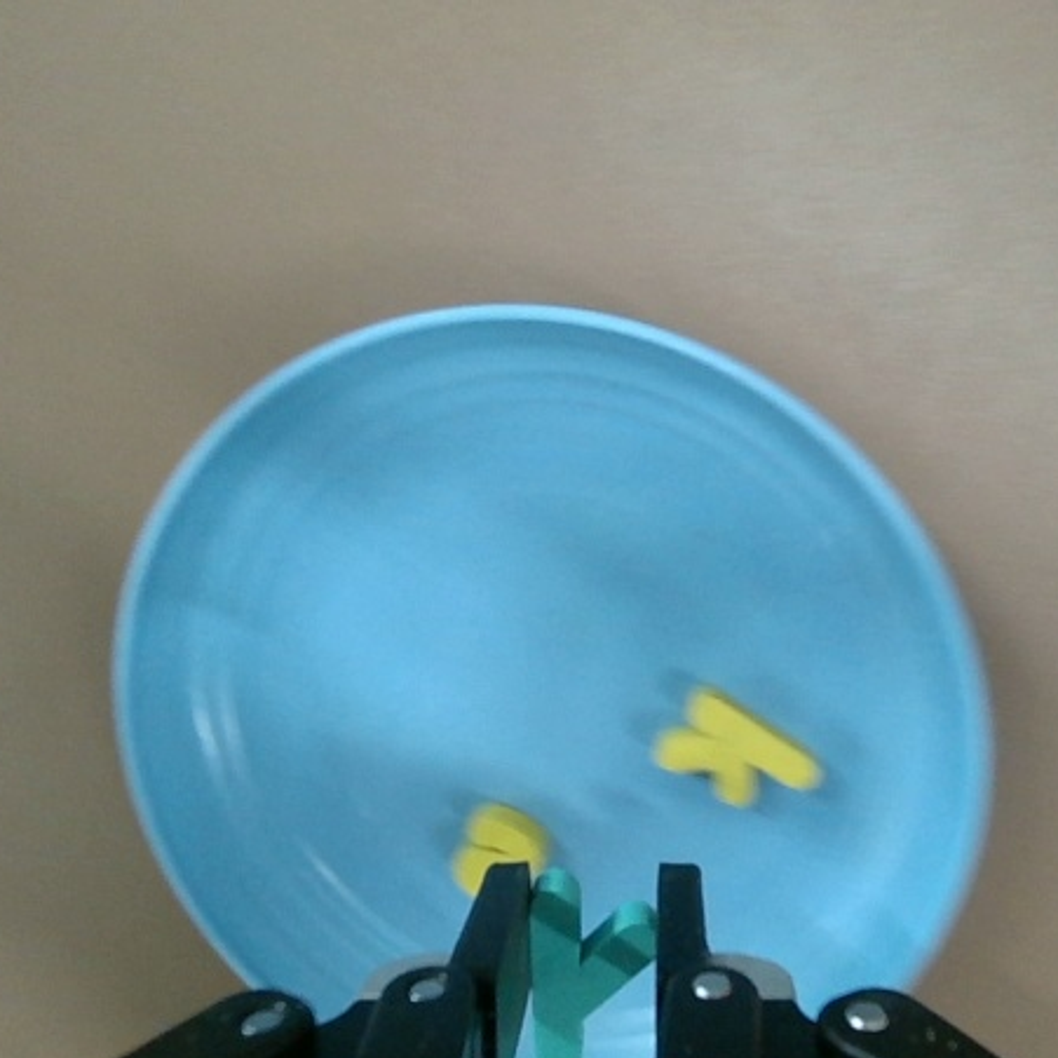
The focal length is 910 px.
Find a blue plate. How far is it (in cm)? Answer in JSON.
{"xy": [449, 568], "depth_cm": 21.7}
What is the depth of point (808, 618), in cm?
20.8
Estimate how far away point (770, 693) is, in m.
0.214
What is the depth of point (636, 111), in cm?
19.2
